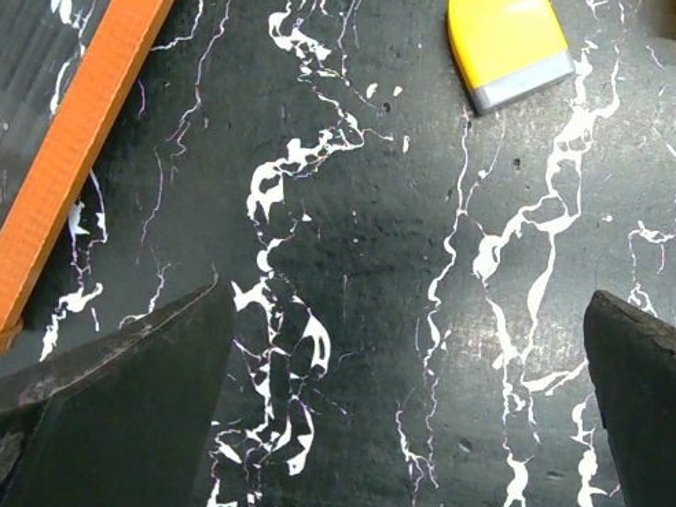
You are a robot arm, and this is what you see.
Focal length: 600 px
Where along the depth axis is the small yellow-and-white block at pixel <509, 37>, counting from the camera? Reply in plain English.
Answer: Along the camera's viewing axis, the small yellow-and-white block at pixel <509, 37> is 233 mm out.
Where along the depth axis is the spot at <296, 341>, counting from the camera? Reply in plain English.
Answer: Along the camera's viewing axis, the spot at <296, 341> is 285 mm out.
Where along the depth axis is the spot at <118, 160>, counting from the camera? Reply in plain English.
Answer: Along the camera's viewing axis, the spot at <118, 160> is 288 mm out.
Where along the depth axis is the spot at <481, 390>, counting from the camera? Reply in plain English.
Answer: Along the camera's viewing axis, the spot at <481, 390> is 275 mm out.
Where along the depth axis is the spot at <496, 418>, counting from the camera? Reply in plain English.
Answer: Along the camera's viewing axis, the spot at <496, 418> is 275 mm out.
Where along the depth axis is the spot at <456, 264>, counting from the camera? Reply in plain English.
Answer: Along the camera's viewing axis, the spot at <456, 264> is 270 mm out.
